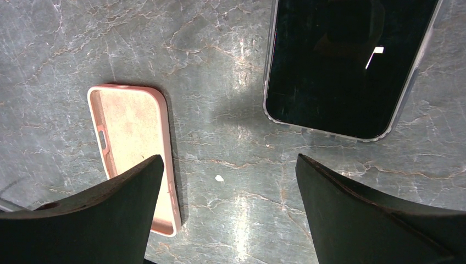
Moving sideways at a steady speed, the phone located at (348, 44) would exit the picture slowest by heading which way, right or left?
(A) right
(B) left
B
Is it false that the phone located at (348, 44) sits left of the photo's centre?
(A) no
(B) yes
B
